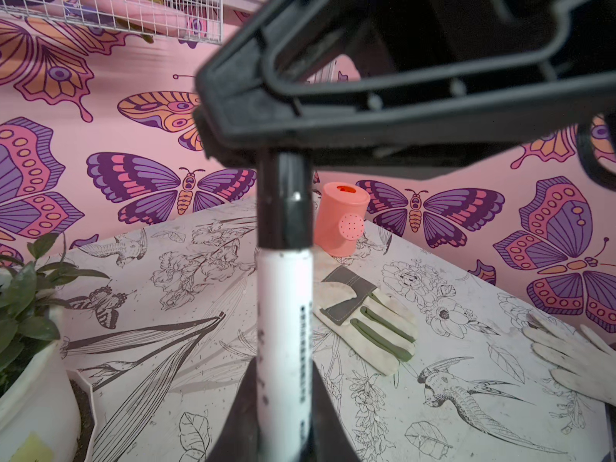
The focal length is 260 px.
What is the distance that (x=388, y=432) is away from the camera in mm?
301

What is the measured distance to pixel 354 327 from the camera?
40.1cm

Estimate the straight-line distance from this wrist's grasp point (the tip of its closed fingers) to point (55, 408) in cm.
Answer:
22.1

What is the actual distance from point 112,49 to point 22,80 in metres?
0.125

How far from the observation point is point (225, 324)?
365mm

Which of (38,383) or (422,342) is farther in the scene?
(422,342)

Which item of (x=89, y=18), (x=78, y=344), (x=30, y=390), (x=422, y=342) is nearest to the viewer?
(x=30, y=390)

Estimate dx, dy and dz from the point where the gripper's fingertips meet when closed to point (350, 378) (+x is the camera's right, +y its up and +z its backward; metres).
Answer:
(0.063, -0.126, -0.247)

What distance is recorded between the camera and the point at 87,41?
34.4cm

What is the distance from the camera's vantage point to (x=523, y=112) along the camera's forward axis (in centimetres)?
5.3

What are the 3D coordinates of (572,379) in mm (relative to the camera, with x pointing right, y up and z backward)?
(370, -195, -413)

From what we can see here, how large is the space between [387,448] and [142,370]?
284mm

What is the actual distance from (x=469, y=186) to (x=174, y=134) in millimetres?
618

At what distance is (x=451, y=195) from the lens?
611mm

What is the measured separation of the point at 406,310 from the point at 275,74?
18.01 inches

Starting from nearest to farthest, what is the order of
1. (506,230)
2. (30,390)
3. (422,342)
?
(30,390)
(422,342)
(506,230)

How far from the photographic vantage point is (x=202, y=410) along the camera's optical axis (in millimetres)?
274

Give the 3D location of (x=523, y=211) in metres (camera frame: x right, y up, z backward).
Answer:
(0.407, 0.036, -0.541)

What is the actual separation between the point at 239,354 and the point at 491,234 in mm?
551

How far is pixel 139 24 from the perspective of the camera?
0.856 ft

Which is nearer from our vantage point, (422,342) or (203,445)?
(203,445)

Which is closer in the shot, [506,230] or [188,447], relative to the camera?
[188,447]

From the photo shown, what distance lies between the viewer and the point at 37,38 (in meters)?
0.306

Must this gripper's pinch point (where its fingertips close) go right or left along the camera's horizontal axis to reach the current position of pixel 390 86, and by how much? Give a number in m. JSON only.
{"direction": "right", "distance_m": 0.026}

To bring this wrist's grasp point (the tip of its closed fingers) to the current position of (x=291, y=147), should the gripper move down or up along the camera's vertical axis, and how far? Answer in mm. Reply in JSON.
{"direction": "up", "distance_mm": 65}

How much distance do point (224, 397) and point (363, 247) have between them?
1.312 ft

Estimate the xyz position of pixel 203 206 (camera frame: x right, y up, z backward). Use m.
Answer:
(-0.257, 0.055, -0.610)
